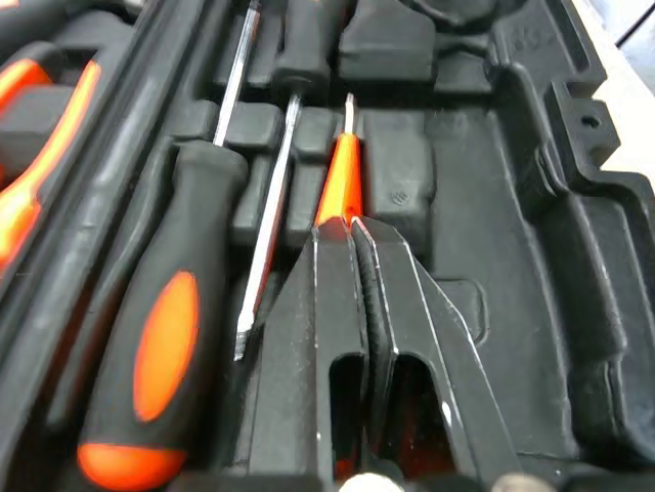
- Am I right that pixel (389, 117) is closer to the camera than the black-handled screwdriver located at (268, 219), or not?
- No
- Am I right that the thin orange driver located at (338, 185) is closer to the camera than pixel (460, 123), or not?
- Yes
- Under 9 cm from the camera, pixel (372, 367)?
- Yes
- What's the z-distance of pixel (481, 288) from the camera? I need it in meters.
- About 0.114 m
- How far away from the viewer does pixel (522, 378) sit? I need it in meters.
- About 0.101 m
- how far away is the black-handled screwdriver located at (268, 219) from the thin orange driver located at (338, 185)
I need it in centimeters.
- About 2.2 cm
